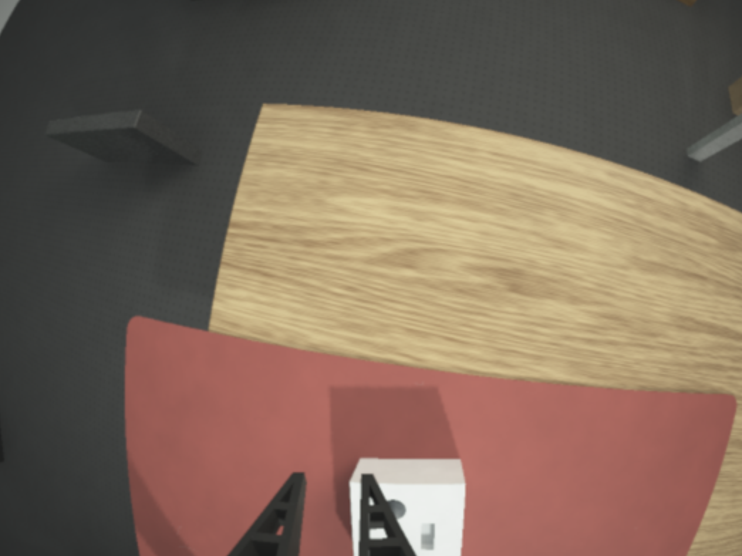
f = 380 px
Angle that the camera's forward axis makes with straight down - 9°
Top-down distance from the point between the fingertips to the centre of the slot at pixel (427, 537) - 115 millimetres
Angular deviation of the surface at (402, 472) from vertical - 0°
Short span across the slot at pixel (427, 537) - 10 millimetres
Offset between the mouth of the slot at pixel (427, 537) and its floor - 8 millimetres
